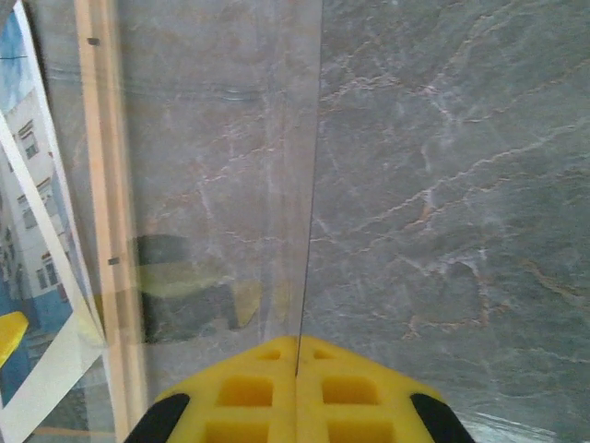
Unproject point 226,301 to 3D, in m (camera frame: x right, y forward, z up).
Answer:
(-0.045, 0.226, -0.052)

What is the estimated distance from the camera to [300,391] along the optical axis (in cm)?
6.5

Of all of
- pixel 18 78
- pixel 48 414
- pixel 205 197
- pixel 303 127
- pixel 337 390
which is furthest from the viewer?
pixel 48 414

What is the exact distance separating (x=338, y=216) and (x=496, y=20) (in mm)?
102

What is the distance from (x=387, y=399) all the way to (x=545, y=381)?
0.374ft

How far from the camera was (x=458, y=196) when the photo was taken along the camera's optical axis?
0.149m

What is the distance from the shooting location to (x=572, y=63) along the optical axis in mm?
125

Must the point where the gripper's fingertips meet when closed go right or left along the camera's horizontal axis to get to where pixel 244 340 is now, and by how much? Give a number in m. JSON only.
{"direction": "left", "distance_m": 0.033}

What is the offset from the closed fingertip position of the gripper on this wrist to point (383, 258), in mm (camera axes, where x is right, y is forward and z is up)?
(39, 76, 16)

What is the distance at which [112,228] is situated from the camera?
0.813 feet

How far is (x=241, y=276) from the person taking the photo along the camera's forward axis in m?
0.217

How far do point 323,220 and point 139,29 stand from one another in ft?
0.630

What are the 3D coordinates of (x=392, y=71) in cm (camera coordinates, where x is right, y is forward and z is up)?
(4.1, 15.9, 6.5)

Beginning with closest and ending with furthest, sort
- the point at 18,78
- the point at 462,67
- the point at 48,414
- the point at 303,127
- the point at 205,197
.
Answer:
the point at 462,67 → the point at 303,127 → the point at 205,197 → the point at 18,78 → the point at 48,414

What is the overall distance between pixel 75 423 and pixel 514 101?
43.7 cm

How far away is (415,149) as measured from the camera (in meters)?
0.157

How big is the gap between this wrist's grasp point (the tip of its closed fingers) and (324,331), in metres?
0.100

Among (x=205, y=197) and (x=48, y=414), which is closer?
(x=205, y=197)

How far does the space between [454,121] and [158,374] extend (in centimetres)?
26.4

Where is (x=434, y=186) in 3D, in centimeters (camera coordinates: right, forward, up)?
(5.8, 15.4, 1.3)

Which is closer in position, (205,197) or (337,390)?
(337,390)

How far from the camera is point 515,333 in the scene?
142mm

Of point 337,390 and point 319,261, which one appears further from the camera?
point 319,261

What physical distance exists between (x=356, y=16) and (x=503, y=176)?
0.097 metres

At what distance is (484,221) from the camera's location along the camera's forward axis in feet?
0.475

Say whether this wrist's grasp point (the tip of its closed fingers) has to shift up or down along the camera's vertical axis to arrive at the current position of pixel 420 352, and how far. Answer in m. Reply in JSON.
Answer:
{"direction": "down", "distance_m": 0.025}

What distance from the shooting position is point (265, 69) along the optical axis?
0.195 metres
